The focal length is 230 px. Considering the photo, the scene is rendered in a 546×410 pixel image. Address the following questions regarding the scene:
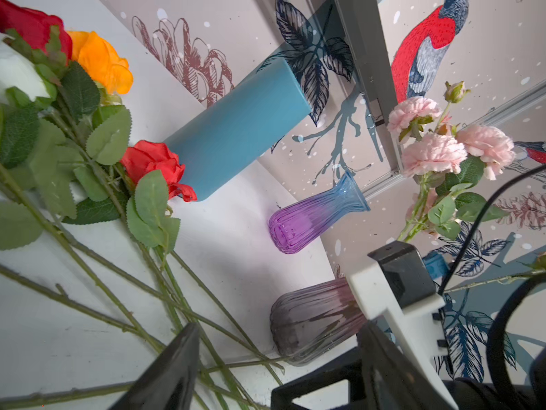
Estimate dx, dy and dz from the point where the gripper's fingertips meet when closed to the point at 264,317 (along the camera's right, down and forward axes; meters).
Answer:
(-0.015, 0.120, 0.281)

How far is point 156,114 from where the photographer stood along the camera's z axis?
0.386 m

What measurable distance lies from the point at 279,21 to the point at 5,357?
613 mm

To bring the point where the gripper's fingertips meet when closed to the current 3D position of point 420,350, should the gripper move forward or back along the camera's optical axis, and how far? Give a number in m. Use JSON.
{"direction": "forward", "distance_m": 0.046}

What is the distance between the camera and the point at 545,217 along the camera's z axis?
0.627m

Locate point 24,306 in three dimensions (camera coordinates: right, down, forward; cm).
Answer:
(-16.4, 6.3, 15.7)

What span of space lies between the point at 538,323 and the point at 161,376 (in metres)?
0.881

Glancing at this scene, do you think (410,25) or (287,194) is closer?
(410,25)

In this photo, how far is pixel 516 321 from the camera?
1.918ft

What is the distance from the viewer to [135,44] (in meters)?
0.435

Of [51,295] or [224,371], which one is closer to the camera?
[51,295]

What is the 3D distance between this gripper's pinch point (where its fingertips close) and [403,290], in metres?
0.090

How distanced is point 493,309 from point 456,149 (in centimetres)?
59.4

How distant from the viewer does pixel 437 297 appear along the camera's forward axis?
0.137 m

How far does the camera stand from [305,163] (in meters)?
0.822

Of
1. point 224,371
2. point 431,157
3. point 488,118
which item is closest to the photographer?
point 224,371

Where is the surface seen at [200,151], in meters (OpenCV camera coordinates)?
(-0.093, -0.065, 0.296)

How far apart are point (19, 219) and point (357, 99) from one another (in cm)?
74.2

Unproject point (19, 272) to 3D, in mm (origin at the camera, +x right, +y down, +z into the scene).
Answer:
(-173, 43, 163)

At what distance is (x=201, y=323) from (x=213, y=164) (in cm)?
18.0

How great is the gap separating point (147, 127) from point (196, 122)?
4.14 inches

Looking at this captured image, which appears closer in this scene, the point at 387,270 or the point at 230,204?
the point at 387,270

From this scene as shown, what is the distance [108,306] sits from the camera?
0.647 ft

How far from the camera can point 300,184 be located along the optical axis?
89.0cm

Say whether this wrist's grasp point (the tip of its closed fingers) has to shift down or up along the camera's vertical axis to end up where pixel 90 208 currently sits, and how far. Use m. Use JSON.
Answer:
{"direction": "up", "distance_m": 0.046}

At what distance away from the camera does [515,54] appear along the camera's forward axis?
0.673m

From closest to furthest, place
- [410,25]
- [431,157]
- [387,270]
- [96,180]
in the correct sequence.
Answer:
[387,270]
[96,180]
[431,157]
[410,25]
